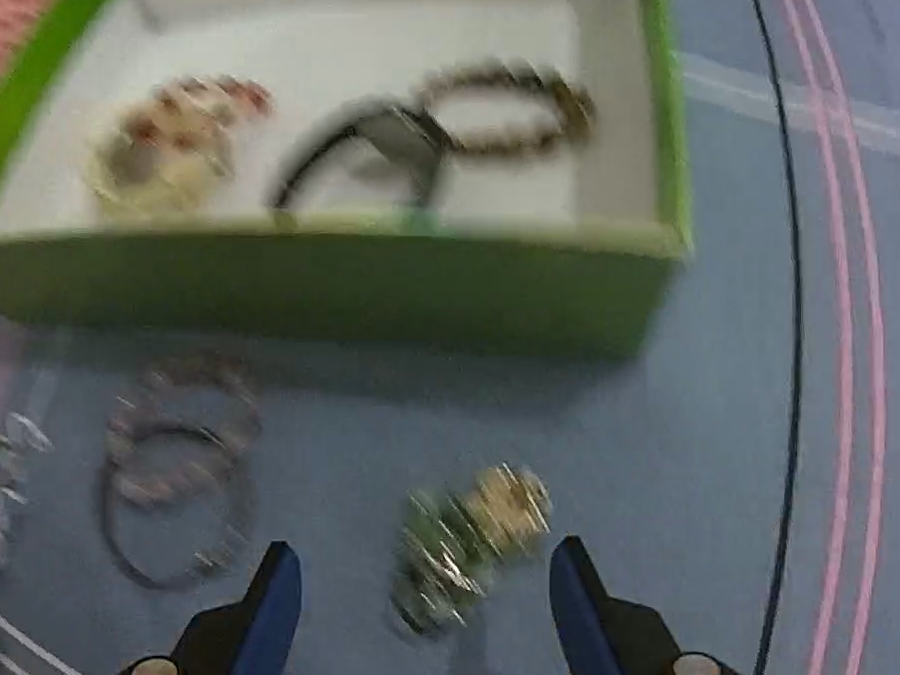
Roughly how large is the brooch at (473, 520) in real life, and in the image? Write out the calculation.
True size ≈ 5.8 cm
Endpoints: (392, 604), (525, 469)
Size in the image = √((525 - 392)² + (604 - 469)²) = 190 px
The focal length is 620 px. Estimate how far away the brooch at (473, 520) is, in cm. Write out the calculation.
Distance from the camera = focal length × true size / size in the image = 620 × 5.8 / 190 = 18.9 cm
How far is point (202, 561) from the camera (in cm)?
19.2
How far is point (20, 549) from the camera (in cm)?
20.4
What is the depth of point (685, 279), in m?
0.20
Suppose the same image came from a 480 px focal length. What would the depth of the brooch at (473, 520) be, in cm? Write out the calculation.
Distance from the camera = focal length × true size / size in the image = 480 × 5.8 / 190 = 14.7 cm
